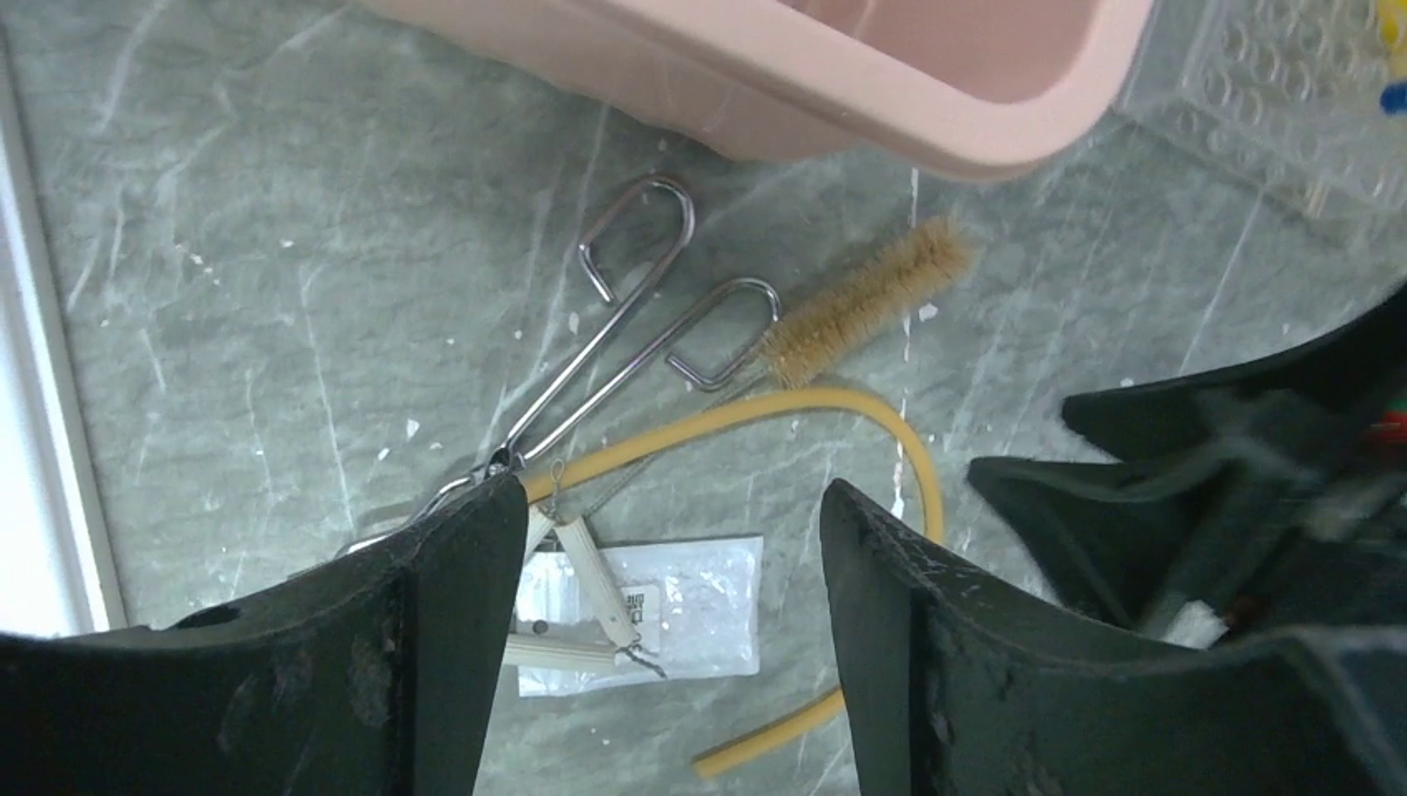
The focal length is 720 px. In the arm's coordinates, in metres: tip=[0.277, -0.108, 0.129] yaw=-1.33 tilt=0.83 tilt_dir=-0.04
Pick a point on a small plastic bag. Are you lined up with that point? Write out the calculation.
Small plastic bag: at (686, 581)
Spot straight below the gripper: (591, 417)
Gap right in the image ≈ 0.036 m
Gap up in the image ≈ -0.067 m
Image right, in the arm's axes = (cos(yaw), sin(yaw)) = (cos(-1.33), sin(-1.33)) = (0.238, -0.971)
Image up, in the arm's axes = (-sin(yaw), cos(yaw)) = (0.971, 0.238)
Move = gap right * image right + gap up * image up = 0.036 * (0.238, -0.971) + (-0.067) * (0.971, 0.238) = (-0.056, -0.051) m
Goal = tip + move = (0.277, -0.108) + (-0.056, -0.051) = (0.221, -0.159) m
Length of the move = sqrt((-0.056)^2 + (-0.051)^2) = 0.076 m
Lined up (within 0.02 m)? 0.076 >= 0.02, so no
